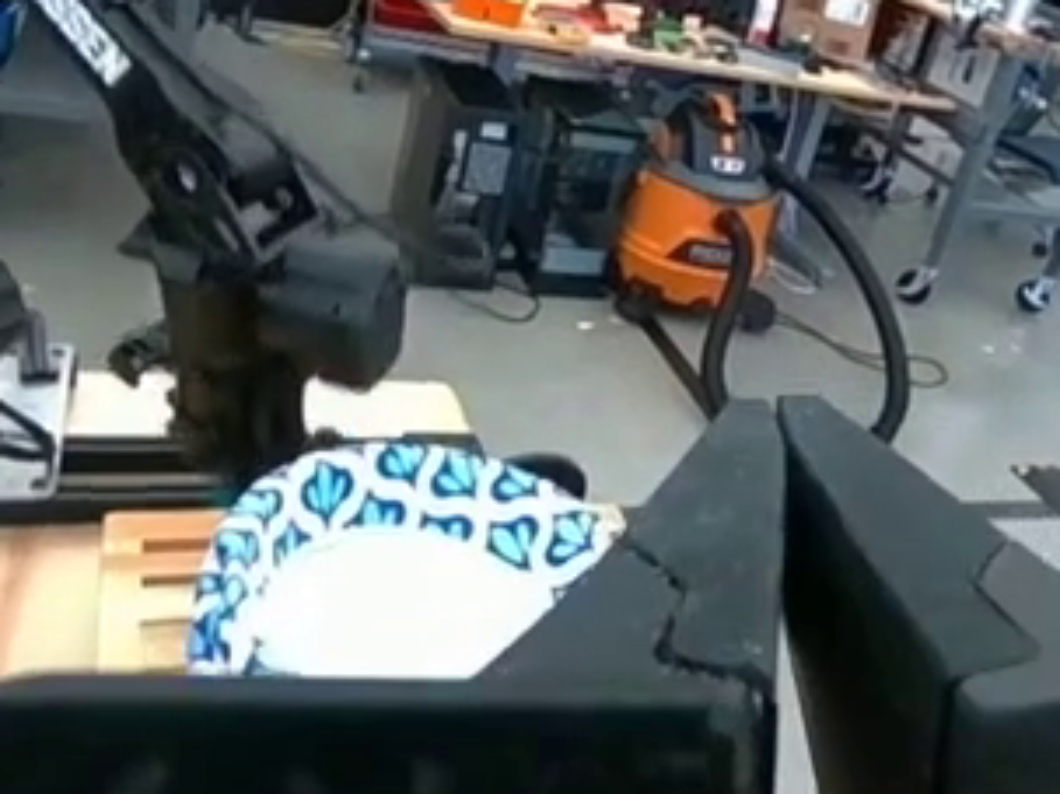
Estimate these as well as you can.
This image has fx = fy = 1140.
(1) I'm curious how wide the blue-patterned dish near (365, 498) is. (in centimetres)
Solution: 8.1 cm
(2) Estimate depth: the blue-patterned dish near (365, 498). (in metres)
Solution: 0.492 m
